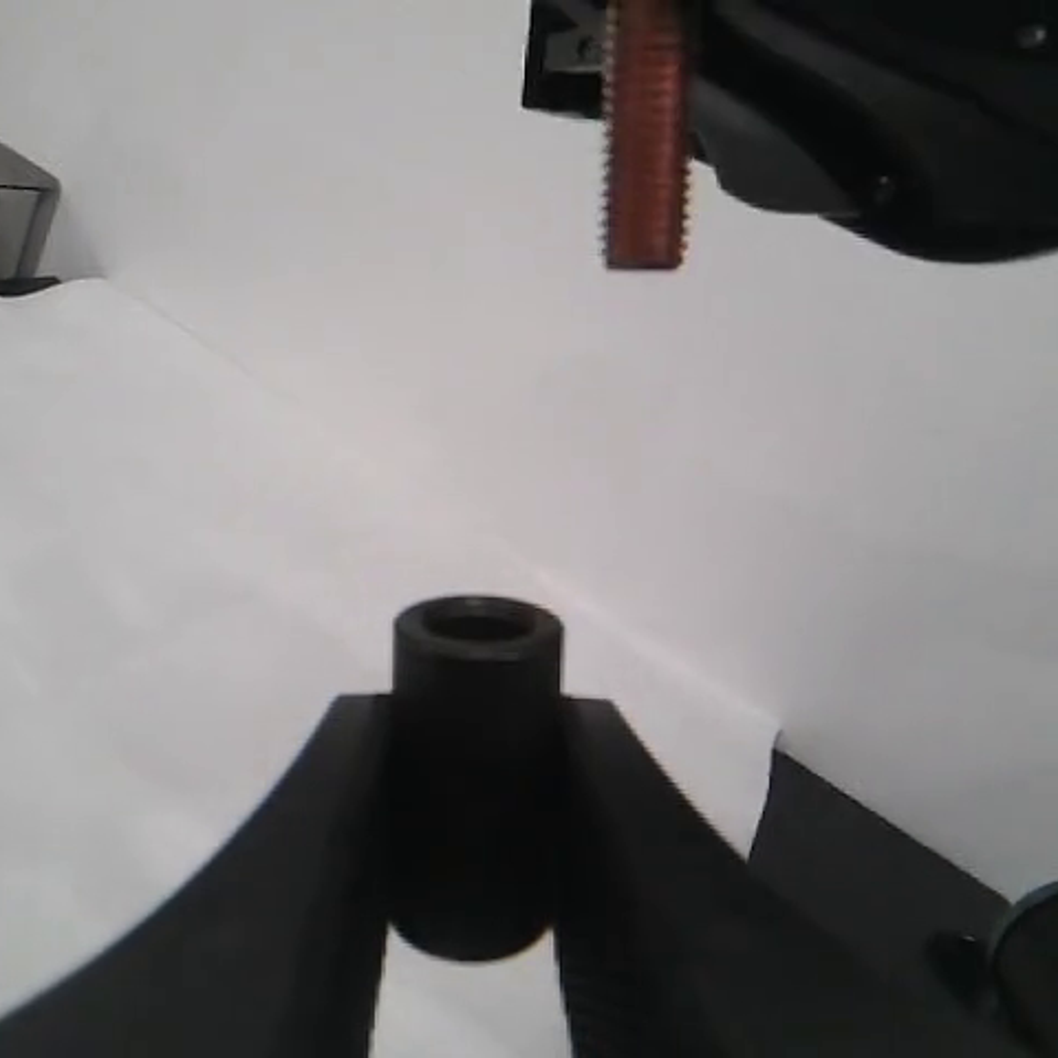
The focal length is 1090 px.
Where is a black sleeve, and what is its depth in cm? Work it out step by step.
Position in the image: (479, 772)
Opposite edges: (477, 596), (477, 959)
Span in the image = 959 − 596 = 363 px
Physical span ≈ 3.5 cm
Depth = focal length × physical span / span in the image = 1090 × 3.5 / 363 = 10.5 cm
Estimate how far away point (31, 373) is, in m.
0.661
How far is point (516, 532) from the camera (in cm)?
73.9
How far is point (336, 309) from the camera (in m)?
0.748
